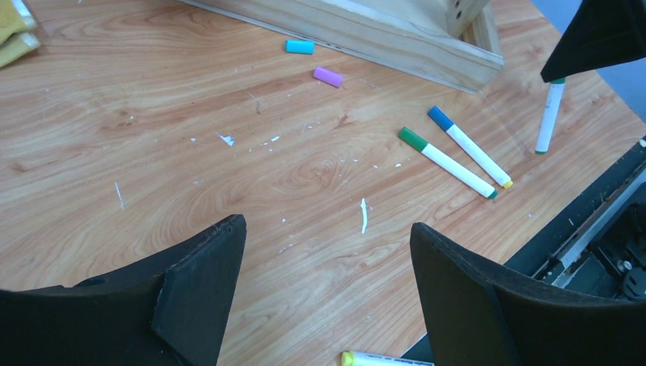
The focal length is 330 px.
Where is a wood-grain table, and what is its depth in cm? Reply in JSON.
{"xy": [115, 122], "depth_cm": 26.1}
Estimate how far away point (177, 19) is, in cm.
32.3
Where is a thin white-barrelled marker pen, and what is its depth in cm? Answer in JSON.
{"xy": [551, 113], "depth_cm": 34.0}
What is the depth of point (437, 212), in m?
0.32
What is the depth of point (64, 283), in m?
0.21
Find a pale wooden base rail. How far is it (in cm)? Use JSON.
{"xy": [397, 42], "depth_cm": 36.0}
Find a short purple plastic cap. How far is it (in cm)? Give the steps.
Location: (328, 76)
Endpoints: (314, 70), (341, 82)
Size in the image = √((341 − 314)² + (82 − 70)²) = 30 px
Actual size ≈ 3.1 cm
Depth = focal length × actual size ÷ size in the image = 330 × 3.1 ÷ 30 = 34.1 cm
